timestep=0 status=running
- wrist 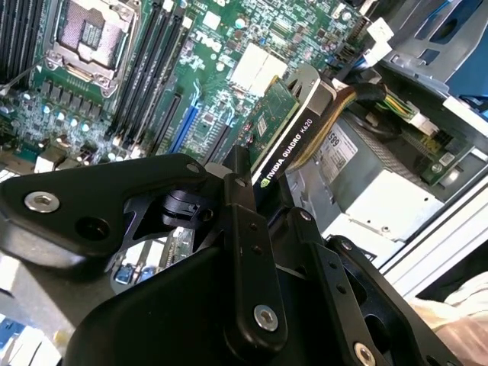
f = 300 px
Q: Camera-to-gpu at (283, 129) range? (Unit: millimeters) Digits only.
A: 124
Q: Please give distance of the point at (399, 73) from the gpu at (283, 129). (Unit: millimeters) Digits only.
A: 190
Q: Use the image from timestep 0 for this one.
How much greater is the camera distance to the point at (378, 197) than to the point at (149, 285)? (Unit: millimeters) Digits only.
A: 153
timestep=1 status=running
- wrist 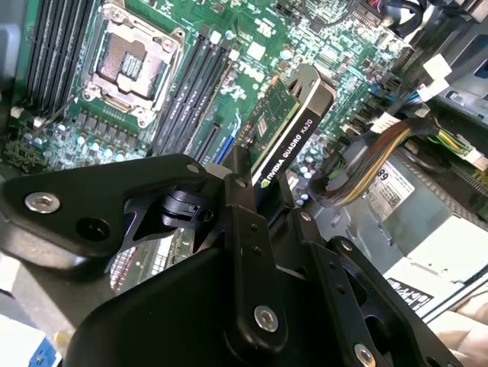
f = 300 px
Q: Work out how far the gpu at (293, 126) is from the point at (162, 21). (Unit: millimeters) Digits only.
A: 202
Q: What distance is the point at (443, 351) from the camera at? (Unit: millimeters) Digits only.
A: 82
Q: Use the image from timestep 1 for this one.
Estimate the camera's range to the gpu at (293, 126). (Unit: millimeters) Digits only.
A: 123
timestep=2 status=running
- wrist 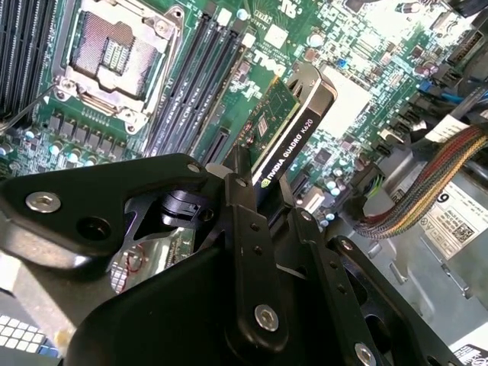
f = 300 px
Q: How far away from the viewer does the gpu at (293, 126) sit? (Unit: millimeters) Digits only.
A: 122
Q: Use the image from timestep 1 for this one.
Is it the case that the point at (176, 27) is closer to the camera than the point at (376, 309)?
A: no
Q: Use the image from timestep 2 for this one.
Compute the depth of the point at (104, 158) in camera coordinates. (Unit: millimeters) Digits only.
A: 258
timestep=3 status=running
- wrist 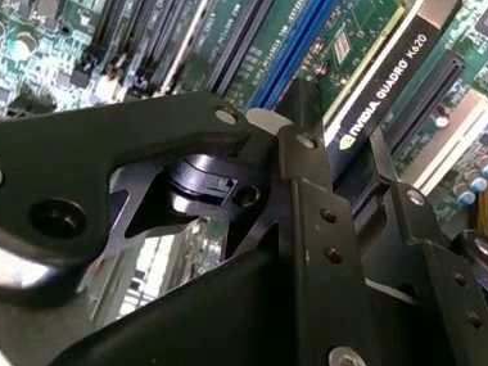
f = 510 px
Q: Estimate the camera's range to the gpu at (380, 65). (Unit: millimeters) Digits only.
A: 122
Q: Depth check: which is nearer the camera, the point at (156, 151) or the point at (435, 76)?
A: point at (156, 151)
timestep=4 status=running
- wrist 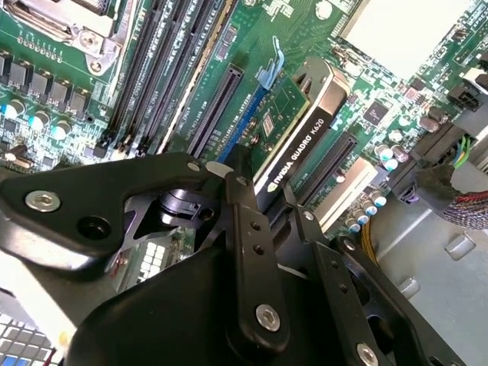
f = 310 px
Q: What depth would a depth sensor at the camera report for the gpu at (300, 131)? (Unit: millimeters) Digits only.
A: 119
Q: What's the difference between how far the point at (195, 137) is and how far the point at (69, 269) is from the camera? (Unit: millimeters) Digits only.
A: 122
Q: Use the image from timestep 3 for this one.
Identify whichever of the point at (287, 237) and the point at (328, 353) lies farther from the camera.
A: point at (287, 237)
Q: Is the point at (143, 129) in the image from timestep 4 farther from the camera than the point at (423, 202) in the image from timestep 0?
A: no
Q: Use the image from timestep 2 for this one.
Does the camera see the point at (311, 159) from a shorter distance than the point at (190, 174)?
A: no
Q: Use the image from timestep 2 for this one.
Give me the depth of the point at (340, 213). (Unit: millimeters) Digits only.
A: 235
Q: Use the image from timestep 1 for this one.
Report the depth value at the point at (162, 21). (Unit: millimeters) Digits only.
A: 261
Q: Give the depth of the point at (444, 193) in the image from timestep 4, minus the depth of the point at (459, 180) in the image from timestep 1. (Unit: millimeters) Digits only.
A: -122
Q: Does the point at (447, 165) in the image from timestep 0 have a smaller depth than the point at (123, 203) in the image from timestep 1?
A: no
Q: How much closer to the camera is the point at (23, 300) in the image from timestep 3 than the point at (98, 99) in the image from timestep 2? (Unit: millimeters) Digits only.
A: 161
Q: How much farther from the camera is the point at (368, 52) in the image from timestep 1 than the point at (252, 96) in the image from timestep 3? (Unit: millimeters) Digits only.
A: 65
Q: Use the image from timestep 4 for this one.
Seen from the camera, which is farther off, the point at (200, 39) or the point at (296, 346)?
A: point at (200, 39)
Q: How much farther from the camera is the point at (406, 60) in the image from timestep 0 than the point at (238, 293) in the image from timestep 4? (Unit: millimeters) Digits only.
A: 164
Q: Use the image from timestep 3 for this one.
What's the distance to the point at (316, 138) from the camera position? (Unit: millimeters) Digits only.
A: 121
